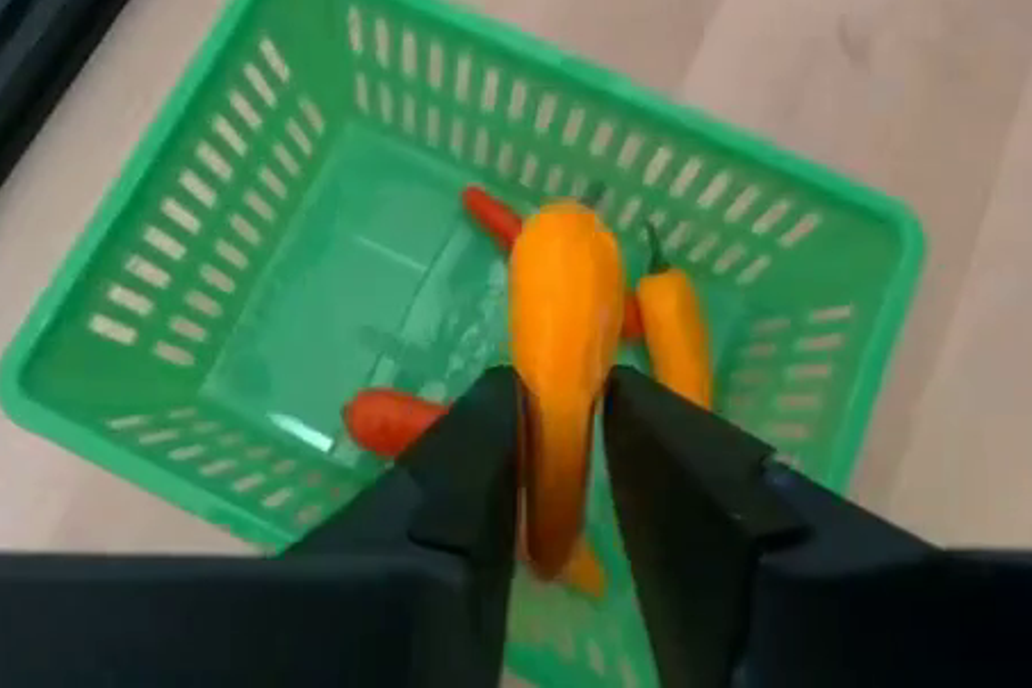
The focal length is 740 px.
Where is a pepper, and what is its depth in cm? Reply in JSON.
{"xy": [680, 356], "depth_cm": 17.9}
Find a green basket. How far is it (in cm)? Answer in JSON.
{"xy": [281, 279], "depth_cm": 19.7}
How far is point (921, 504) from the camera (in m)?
0.191
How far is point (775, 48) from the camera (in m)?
0.221
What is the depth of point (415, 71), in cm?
17.5
